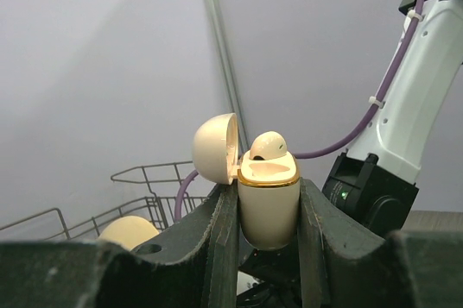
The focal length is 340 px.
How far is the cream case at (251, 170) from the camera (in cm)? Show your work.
Real span ≈ 5.0 cm
Opposite edges: (213, 117), (295, 231)
Span in pixels = √((295 - 213)² + (231 - 117)²) = 140 px
Distance from the camera = focal length · real span / span in pixels = 340 · 5.0 / 140 = 12.1 cm
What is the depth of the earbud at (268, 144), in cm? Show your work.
Real span ≈ 1.3 cm
Opposite edges: (251, 148), (285, 142)
Span in pixels = √((285 - 251)² + (148 - 142)²) = 35 px
Distance from the camera = focal length · real span / span in pixels = 340 · 1.3 / 35 = 12.6 cm
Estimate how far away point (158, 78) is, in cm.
86.8
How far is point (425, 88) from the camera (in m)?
0.313
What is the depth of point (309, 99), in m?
0.914
